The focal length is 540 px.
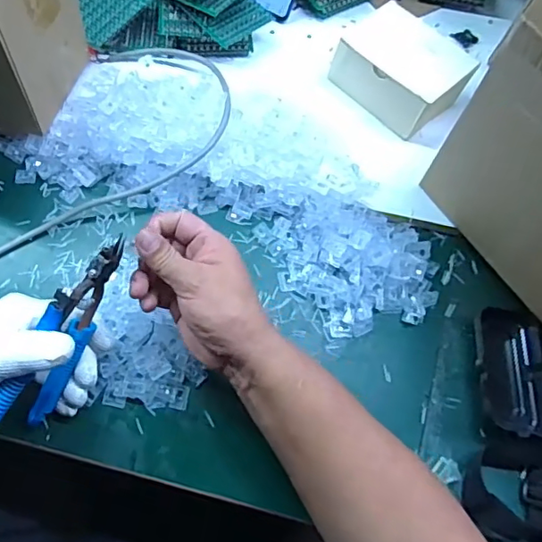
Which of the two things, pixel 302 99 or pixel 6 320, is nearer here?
pixel 6 320

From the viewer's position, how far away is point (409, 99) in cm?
57.3

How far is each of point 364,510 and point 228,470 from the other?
0.12m

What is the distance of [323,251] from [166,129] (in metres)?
0.20

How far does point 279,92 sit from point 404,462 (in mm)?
373

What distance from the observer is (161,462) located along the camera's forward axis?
0.47 metres

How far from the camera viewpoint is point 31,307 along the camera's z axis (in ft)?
1.36

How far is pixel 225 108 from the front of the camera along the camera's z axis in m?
0.55

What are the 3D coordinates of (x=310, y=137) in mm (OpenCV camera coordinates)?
(38, -137, 553)

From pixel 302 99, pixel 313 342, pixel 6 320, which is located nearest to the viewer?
pixel 6 320

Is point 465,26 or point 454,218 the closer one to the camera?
point 454,218

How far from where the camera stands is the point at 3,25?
0.41 m

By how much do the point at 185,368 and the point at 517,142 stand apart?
0.33 meters

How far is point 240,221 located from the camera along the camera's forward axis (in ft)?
1.83

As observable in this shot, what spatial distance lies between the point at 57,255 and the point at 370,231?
31.2 cm

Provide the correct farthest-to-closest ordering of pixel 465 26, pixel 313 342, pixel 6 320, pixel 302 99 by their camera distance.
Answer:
pixel 465 26, pixel 302 99, pixel 313 342, pixel 6 320

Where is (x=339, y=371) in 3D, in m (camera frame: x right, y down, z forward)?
(0.060, 0.091, 0.528)

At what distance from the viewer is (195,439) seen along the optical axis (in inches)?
18.86

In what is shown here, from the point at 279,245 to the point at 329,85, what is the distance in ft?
0.68

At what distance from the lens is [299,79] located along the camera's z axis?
0.61m

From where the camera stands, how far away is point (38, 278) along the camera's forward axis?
19.97 inches

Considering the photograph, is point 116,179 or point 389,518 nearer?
point 389,518

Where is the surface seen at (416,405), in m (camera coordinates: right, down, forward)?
(0.125, 0.118, 0.525)
